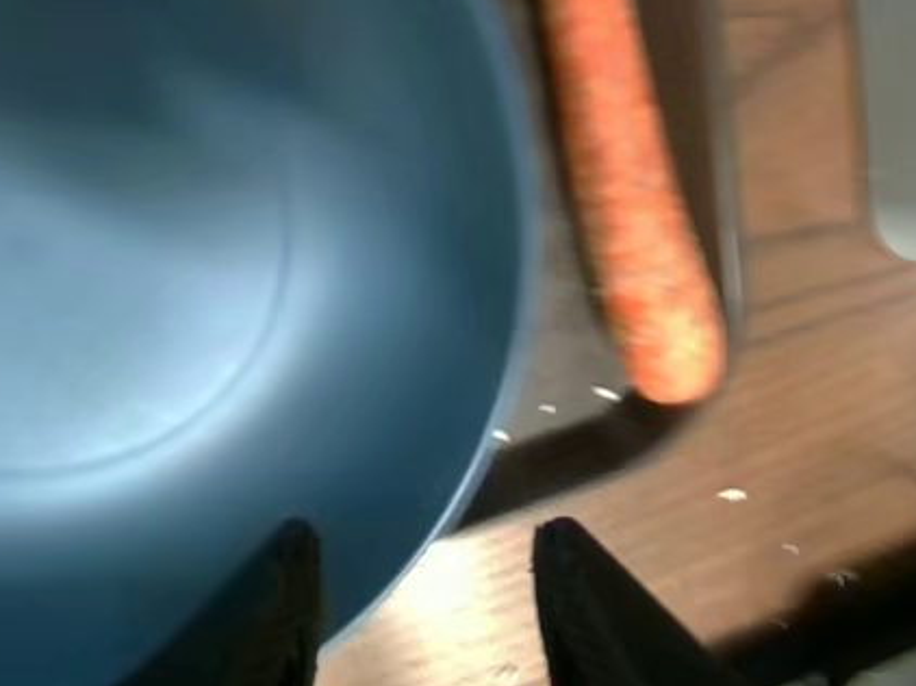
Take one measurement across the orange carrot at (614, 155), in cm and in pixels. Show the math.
Physical span ~ 2.2 cm
Endpoints: (572, 168), (664, 142)
Span in the image = sqrt((664 - 572)**2 + (168 - 142)**2) = 96 px
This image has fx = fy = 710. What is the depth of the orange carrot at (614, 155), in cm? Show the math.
Depth = focal length * physical span / span in the image = 710 * 2.2 / 96 = 16.3 cm
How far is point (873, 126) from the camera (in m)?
0.198
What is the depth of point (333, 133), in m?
0.150
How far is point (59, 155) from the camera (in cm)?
14.8
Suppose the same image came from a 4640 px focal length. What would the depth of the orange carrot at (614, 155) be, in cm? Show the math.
Depth = focal length * physical span / span in the image = 4640 * 2.2 / 96 = 106.3 cm
